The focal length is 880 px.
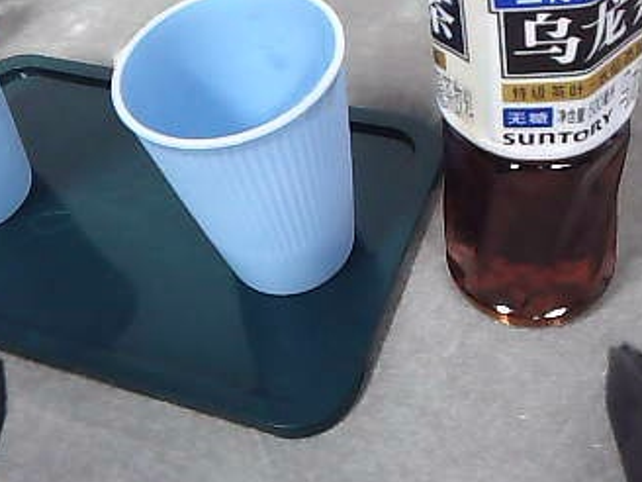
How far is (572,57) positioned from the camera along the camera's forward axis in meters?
0.23

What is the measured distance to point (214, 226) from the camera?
32.4 centimetres

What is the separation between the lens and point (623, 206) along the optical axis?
14.37 inches

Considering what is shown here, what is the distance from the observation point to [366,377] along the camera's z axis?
341 millimetres

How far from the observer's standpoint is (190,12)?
0.32 metres

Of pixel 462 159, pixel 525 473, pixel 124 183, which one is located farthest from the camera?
pixel 124 183

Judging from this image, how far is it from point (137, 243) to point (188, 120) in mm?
76

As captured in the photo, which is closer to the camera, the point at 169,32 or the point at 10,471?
the point at 169,32

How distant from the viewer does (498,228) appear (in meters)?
0.30

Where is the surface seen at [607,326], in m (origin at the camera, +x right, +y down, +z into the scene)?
(0.107, 0.031, 0.337)

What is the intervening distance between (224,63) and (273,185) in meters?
0.07

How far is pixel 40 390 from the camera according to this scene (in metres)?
0.36

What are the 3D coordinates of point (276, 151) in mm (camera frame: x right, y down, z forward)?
(-14, -29, 285)

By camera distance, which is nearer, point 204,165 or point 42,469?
point 204,165

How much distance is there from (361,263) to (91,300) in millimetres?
116

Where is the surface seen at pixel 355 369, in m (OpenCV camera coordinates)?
(0.013, 0.048, 0.337)

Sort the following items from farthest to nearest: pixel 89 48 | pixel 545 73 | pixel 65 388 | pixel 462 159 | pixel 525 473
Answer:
pixel 89 48 → pixel 65 388 → pixel 525 473 → pixel 462 159 → pixel 545 73

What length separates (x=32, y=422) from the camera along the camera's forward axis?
35.4 centimetres

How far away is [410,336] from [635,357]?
0.23 m

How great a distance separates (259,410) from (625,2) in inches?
7.59

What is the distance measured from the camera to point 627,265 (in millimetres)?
349

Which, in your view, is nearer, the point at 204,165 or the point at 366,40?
the point at 204,165

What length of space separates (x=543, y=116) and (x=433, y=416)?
0.13m
